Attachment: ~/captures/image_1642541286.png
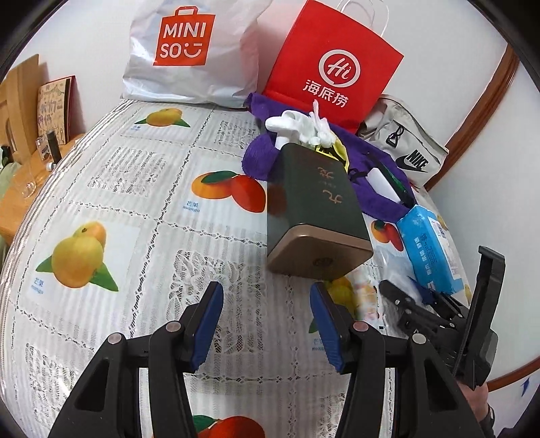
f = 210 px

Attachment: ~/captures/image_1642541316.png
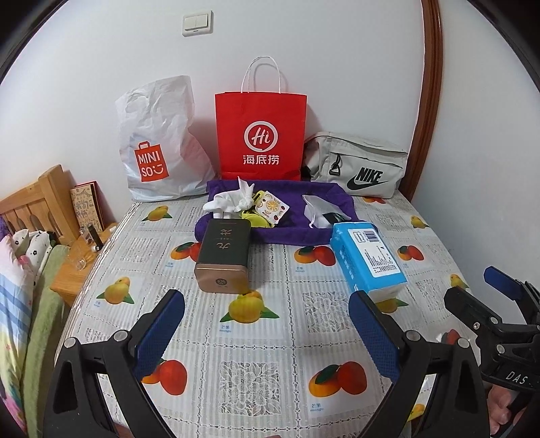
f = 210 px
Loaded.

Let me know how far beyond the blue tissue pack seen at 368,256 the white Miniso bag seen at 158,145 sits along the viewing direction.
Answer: 7.6 centimetres
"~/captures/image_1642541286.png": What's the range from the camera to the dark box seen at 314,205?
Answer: 15.6 centimetres
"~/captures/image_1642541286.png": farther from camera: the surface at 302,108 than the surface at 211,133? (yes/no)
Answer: Yes
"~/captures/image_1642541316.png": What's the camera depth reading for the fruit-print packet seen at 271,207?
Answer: 45.5 centimetres
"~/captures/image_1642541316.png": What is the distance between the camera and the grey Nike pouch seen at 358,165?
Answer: 53.1 centimetres
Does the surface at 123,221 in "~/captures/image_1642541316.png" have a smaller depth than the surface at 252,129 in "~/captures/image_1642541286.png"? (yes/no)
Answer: No
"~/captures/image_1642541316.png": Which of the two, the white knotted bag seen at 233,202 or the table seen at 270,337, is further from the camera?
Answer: The white knotted bag
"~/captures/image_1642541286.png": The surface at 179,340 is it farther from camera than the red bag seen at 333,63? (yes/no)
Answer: No
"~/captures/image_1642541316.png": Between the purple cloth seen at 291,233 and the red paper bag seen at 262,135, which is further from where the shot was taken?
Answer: The red paper bag
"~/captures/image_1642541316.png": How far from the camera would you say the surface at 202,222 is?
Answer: 39.8 centimetres
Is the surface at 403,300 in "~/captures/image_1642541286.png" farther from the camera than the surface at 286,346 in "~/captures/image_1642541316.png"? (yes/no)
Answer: No
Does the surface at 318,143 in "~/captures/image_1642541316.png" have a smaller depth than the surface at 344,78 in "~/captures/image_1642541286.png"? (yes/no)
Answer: No
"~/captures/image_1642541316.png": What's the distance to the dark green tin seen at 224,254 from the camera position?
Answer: 30.8 centimetres
